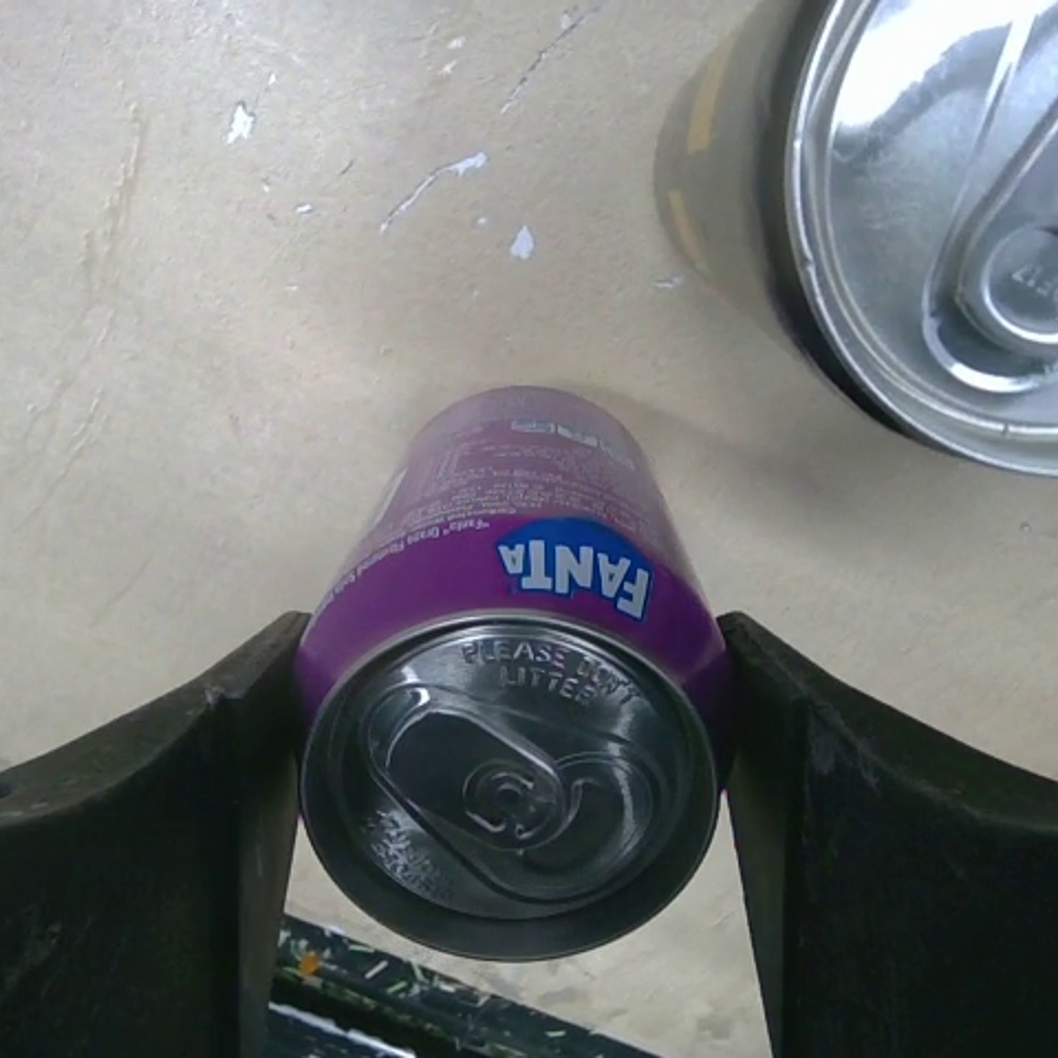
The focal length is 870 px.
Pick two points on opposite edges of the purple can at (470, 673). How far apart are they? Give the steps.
True size ≈ 5.8 cm
Opposite edges: (298, 673), (728, 673)
Apparent size = 728 - 298 = 430 px
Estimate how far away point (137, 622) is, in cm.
25.3
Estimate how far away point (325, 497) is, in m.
0.236
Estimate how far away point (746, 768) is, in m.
0.122
